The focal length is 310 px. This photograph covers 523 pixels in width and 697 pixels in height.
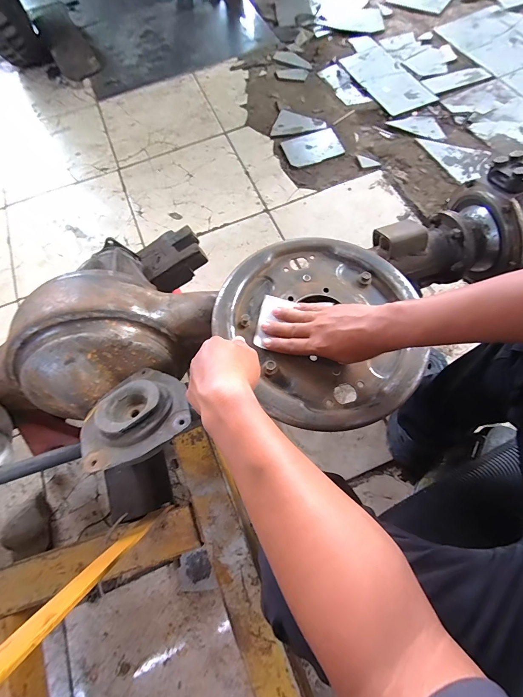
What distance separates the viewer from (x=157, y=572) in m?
0.654

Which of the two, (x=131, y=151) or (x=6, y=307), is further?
(x=131, y=151)

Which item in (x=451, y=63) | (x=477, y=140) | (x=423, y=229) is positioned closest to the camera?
(x=423, y=229)

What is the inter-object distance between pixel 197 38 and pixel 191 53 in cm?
7.9

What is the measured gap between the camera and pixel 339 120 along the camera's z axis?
1.112m

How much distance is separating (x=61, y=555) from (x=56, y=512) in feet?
0.687

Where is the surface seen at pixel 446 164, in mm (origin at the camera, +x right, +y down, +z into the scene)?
(589, -585, 995)

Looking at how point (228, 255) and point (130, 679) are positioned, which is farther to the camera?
point (228, 255)

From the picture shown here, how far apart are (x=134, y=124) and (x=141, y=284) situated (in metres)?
1.031

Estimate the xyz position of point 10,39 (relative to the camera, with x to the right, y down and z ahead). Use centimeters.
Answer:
(-87.3, -107.8, 109.1)

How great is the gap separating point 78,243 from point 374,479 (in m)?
1.072

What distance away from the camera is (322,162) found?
3.409 ft

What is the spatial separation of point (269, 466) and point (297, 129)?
121.5cm

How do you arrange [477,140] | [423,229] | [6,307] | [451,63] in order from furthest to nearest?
[451,63]
[477,140]
[6,307]
[423,229]

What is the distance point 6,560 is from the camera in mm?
698

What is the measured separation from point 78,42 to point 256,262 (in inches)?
57.49

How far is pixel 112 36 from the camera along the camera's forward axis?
1337mm

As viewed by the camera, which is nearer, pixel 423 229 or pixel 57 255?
pixel 423 229

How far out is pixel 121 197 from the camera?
103.4 centimetres

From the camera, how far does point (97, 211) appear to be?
1.021m

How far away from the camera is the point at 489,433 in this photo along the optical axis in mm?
522

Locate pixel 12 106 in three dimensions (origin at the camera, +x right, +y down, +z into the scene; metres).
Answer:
(-0.983, -0.952, 1.234)

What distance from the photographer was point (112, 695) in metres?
0.586
